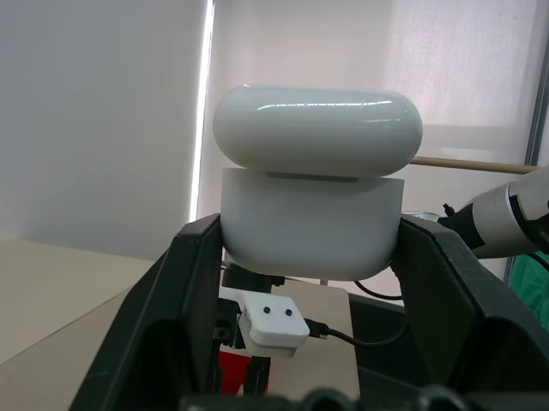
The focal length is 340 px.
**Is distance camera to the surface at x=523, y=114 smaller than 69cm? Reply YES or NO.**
NO

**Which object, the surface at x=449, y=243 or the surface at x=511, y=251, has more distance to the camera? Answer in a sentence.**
Depth comparison of the surface at x=449, y=243 and the surface at x=511, y=251: the farther is the surface at x=511, y=251.

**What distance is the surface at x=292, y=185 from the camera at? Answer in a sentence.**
Measured from the camera, the surface at x=292, y=185 is 8.8cm away.

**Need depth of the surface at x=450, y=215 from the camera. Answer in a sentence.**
The distance between the lens and the surface at x=450, y=215 is 36.3cm.

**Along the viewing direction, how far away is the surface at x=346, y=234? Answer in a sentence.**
From where the picture was taken, the surface at x=346, y=234 is about 9.0cm away.

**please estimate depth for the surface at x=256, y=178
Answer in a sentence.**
The camera is separated from the surface at x=256, y=178 by 8.9cm.

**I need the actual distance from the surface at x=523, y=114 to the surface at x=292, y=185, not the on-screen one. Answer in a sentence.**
The vector from the surface at x=523, y=114 to the surface at x=292, y=185 has a length of 115.1cm.

